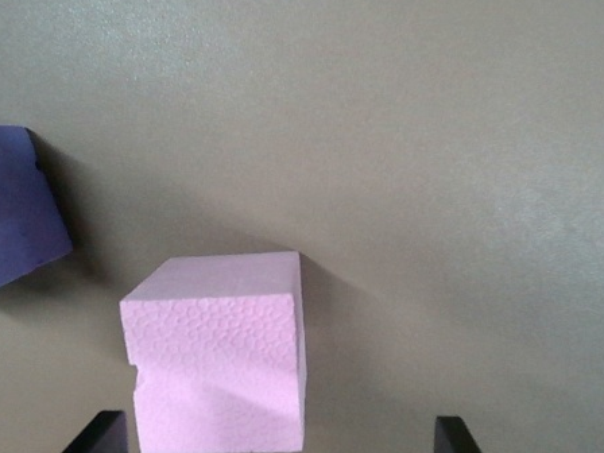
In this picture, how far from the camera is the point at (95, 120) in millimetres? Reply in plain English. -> The point at (95, 120) is at a depth of 230 mm.
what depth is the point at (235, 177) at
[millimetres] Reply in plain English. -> The camera is separated from the point at (235, 177) by 231 mm.
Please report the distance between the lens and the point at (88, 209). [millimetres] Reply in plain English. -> From where the picture was taken, the point at (88, 209) is about 237 mm away.
